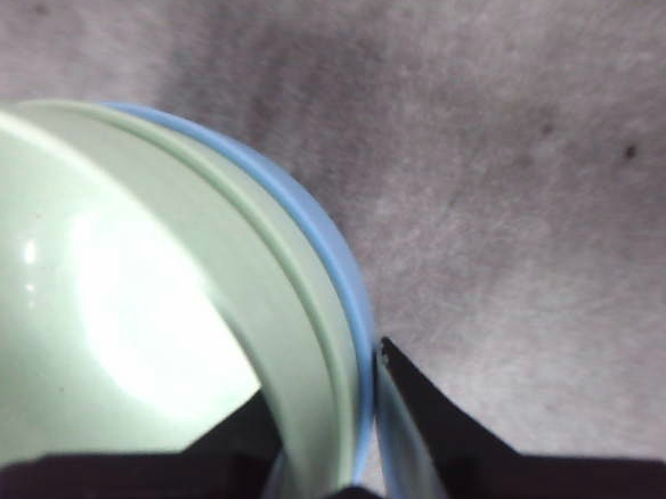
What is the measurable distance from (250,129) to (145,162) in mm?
104

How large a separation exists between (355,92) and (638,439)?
0.482 ft

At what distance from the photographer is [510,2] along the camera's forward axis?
0.505ft

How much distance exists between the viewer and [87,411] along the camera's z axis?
0.158 meters

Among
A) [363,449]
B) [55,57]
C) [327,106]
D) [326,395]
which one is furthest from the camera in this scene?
[55,57]

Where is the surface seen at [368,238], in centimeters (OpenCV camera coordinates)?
(1.3, -0.4, 18.2)

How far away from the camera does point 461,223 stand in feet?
0.559

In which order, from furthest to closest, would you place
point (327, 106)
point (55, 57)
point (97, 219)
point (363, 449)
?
point (55, 57), point (327, 106), point (97, 219), point (363, 449)

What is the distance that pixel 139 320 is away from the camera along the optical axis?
159 millimetres

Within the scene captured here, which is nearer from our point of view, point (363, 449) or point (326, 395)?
point (326, 395)

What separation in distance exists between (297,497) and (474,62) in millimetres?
134

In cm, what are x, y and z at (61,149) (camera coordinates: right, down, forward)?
(-4.2, -1.5, 8.1)

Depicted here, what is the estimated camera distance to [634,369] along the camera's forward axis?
0.161 meters

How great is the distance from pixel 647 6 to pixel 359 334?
0.123 meters

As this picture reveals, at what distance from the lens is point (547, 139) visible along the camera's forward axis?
0.517ft

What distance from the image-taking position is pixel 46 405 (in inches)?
6.03

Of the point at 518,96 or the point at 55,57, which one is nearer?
the point at 518,96

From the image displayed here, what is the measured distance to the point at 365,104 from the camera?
174 mm

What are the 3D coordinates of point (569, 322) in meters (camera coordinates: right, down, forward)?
(0.077, 0.024, 0.165)

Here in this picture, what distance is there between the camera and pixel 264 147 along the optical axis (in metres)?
0.188

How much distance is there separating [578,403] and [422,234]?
76mm

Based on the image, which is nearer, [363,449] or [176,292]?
[363,449]

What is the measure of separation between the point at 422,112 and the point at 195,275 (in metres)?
0.115
